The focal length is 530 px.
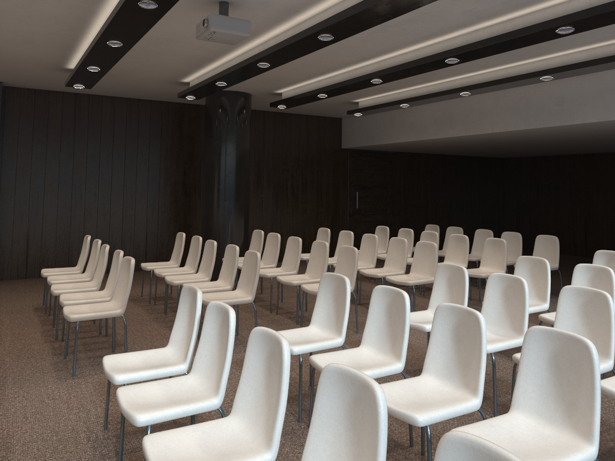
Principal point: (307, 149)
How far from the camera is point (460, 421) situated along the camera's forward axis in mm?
3531

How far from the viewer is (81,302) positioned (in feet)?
16.0

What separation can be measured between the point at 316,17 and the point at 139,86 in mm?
4625

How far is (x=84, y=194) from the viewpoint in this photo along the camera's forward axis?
916cm

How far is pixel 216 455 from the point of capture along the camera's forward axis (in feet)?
7.03

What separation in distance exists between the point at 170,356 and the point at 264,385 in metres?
1.23

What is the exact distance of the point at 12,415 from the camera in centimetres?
352

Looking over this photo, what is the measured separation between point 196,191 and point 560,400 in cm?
845

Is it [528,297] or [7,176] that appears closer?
[528,297]

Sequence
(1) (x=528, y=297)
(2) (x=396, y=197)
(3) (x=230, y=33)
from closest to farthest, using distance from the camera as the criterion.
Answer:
(1) (x=528, y=297), (3) (x=230, y=33), (2) (x=396, y=197)

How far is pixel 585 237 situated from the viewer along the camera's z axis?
12.5 metres

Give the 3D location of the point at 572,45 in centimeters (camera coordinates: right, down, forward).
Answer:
(292, -115, 580)

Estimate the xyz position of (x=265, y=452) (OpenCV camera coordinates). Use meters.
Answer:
(-0.17, 1.22, 2.13)

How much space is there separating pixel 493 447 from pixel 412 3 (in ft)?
10.4

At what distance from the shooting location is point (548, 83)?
7.51 metres

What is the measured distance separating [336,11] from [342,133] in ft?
24.4

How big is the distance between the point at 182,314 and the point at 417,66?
3749mm

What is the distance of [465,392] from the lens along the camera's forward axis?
2.78 meters

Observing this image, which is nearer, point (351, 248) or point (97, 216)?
point (351, 248)

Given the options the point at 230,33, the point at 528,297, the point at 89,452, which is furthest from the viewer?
the point at 230,33

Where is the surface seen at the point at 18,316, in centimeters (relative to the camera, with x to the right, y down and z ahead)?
(-340, 196, 619)

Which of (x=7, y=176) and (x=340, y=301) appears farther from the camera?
(x=7, y=176)

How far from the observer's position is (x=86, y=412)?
359 cm
